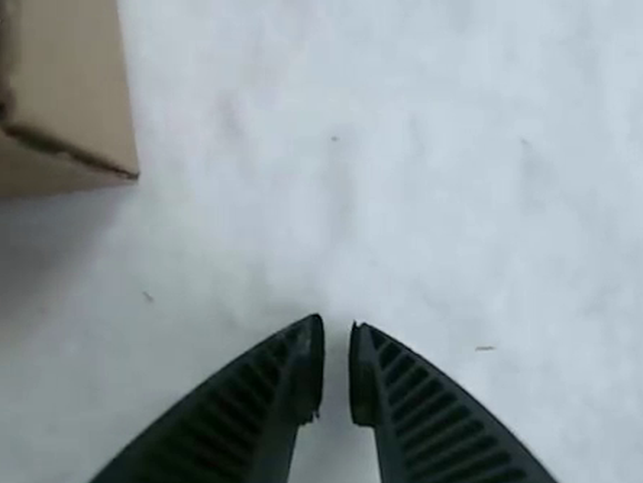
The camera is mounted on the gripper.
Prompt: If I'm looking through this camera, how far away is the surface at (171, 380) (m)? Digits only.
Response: 0.163

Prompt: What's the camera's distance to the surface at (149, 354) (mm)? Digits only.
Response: 163

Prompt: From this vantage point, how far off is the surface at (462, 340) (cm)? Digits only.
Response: 16.3

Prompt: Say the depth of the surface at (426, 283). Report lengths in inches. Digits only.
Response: 6.5

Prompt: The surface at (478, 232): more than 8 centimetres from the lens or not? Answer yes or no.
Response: Yes.

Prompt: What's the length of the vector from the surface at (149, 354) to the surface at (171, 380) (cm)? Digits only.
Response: 0.8

